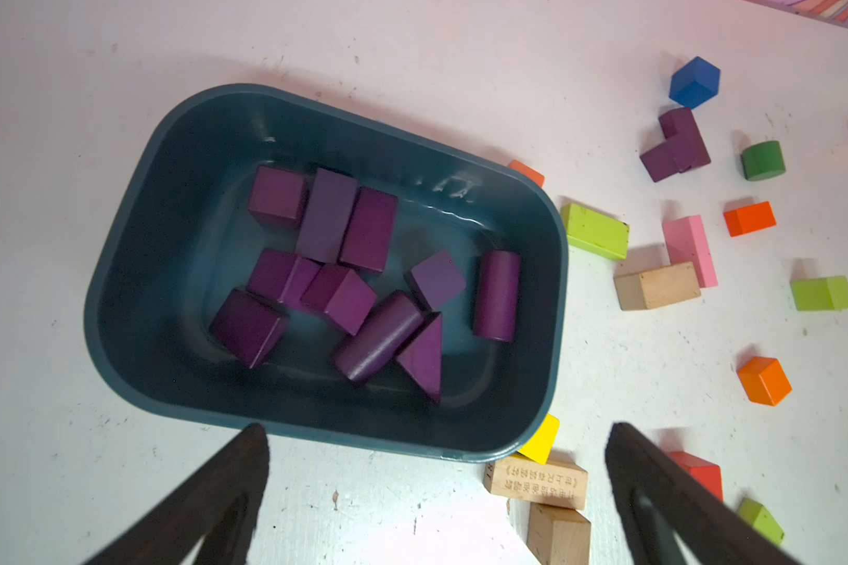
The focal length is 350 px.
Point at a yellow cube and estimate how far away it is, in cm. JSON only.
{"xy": [544, 449], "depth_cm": 23.5}
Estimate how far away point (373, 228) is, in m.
0.244
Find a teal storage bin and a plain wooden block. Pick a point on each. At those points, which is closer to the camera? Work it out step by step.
Teal storage bin: at (187, 241), depth ≈ 21.7 cm
Plain wooden block: at (665, 286), depth ≈ 28.7 cm
Depths: 21.7 < 28.7
Closer: teal storage bin
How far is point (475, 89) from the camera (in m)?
0.311
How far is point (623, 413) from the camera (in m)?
0.288
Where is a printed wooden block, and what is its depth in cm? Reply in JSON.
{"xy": [554, 483], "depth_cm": 24.8}
